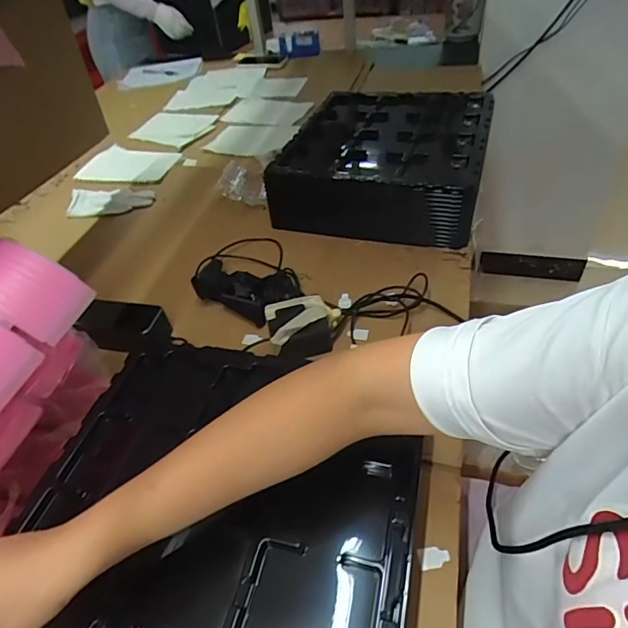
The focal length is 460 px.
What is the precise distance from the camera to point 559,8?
1.02 m

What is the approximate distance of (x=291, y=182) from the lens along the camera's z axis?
0.76m

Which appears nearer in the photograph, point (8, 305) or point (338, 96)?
point (8, 305)

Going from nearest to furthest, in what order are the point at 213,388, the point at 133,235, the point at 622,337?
the point at 622,337 → the point at 213,388 → the point at 133,235

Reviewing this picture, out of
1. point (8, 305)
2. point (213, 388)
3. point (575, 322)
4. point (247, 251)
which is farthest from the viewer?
point (247, 251)

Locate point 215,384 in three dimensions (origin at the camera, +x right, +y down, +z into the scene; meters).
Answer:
(-0.106, 0.075, 0.495)

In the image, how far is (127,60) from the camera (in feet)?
6.00

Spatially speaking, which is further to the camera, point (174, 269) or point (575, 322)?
point (174, 269)

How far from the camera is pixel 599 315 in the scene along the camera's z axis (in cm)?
24.8

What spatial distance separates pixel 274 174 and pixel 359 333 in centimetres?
31.1

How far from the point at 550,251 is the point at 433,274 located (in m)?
1.56

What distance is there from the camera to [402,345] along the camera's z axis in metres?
0.34

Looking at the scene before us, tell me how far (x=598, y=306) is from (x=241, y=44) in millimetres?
1652

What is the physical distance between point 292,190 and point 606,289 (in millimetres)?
592

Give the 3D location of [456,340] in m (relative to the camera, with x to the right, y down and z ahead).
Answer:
(0.095, 0.018, 0.305)

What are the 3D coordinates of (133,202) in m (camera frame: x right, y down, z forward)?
(-0.359, -0.222, 0.912)

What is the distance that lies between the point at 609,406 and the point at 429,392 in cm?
10.0

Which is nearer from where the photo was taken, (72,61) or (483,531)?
(483,531)

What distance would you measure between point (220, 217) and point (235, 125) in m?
0.39

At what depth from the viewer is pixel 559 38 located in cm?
110.7

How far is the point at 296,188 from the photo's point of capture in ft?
2.53

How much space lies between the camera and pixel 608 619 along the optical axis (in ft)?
0.76

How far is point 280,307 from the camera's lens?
23.90 inches
